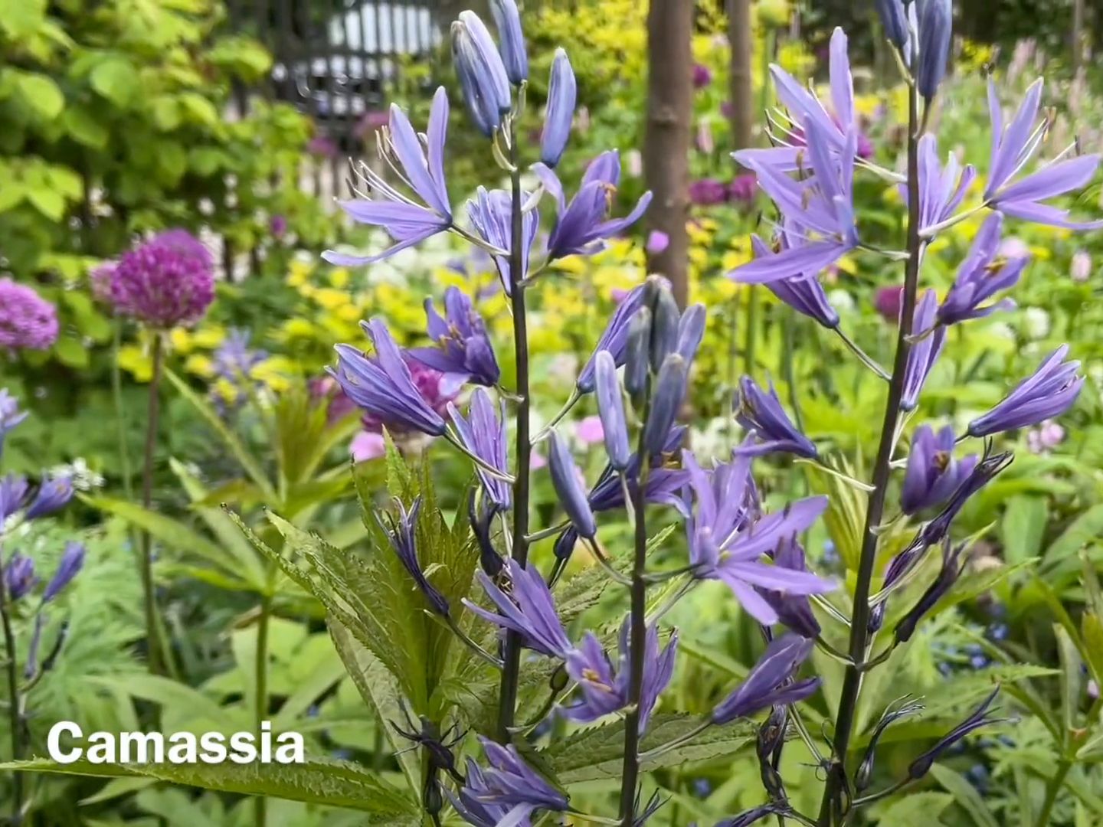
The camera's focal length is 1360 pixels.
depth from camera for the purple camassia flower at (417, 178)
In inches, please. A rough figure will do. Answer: The camera sees the purple camassia flower at (417, 178) at a depth of 19 in.
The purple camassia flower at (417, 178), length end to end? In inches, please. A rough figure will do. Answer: Lengthwise, the purple camassia flower at (417, 178) comes in at around 3 in.
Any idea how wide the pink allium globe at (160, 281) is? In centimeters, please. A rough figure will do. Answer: The real-world width of the pink allium globe at (160, 281) is close to 7 cm.
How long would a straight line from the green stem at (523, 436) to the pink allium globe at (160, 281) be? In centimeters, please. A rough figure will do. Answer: The distance of the green stem at (523, 436) from the pink allium globe at (160, 281) is about 69 cm.
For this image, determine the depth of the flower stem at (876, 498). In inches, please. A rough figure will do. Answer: From the viewpoint of this photo, the flower stem at (876, 498) is 19 in away.
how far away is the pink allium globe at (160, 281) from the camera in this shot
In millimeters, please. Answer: Seen from the camera, the pink allium globe at (160, 281) lies at a depth of 1076 mm.
